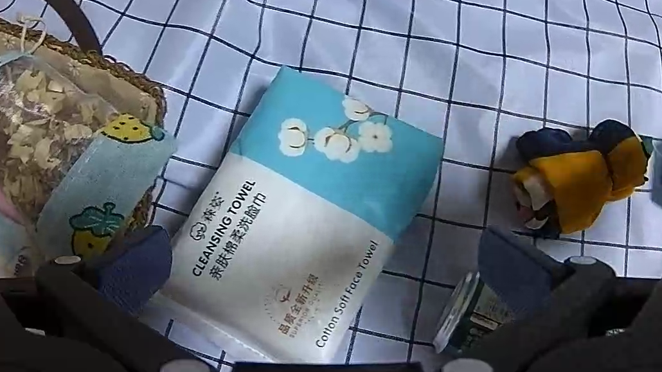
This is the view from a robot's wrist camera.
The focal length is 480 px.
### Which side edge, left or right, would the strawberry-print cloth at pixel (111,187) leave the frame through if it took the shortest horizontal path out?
left

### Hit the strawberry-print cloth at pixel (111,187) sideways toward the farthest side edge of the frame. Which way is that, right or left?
right

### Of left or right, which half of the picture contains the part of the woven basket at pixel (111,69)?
left

